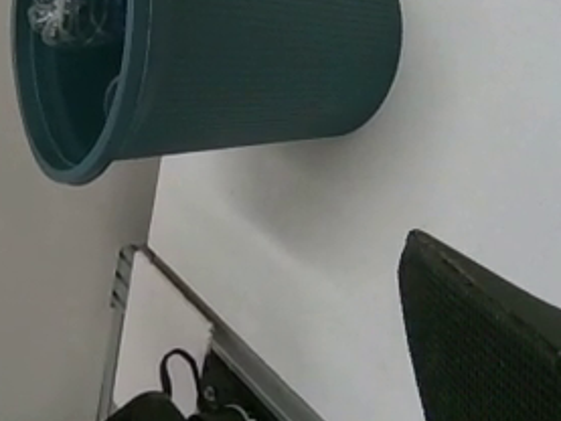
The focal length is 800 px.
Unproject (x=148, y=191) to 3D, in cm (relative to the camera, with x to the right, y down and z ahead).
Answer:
(-17.1, -2.5, 101.7)

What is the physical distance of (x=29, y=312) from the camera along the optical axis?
0.984 m

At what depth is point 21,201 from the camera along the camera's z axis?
0.912 m

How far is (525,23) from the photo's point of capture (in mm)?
529

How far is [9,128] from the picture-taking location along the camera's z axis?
862 millimetres

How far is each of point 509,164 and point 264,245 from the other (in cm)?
29.7

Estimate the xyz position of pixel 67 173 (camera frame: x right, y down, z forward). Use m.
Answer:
(-0.148, -0.026, 0.540)

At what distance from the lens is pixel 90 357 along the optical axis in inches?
42.23

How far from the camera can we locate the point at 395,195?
63.5 cm

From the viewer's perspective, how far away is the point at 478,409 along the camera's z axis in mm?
112

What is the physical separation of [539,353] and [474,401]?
2.3 cm

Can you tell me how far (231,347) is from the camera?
841 millimetres

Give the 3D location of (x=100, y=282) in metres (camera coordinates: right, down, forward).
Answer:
(-0.237, 0.094, 1.032)

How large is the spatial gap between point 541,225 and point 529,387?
0.457m

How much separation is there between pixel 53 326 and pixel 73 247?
0.371ft

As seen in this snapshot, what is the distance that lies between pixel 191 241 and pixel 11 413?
0.368 m

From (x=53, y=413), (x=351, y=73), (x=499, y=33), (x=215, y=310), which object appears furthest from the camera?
(x=53, y=413)

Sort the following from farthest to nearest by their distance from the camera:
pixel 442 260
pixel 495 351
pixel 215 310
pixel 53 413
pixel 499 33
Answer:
pixel 53 413, pixel 215 310, pixel 499 33, pixel 442 260, pixel 495 351

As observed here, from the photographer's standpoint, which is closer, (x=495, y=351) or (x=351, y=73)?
(x=495, y=351)

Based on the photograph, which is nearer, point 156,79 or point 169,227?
point 156,79

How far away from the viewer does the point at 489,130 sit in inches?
22.03

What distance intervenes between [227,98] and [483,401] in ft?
1.426

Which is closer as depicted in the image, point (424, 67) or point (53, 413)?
point (424, 67)
